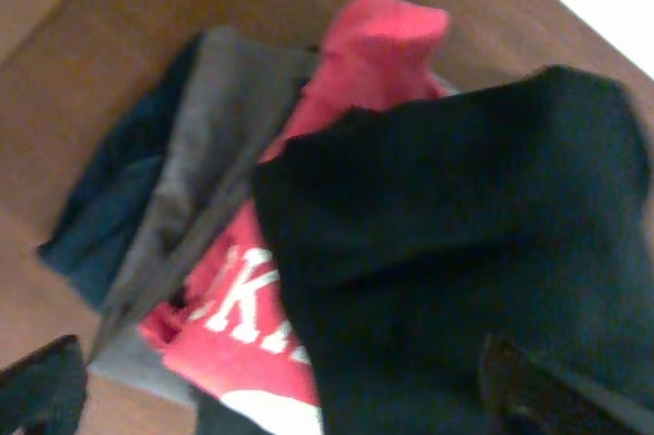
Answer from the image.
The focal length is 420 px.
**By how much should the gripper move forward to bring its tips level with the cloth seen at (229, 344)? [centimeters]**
5.8 centimeters.

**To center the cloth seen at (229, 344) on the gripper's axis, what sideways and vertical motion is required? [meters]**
0.023 meters to the left, then 0.053 meters down.

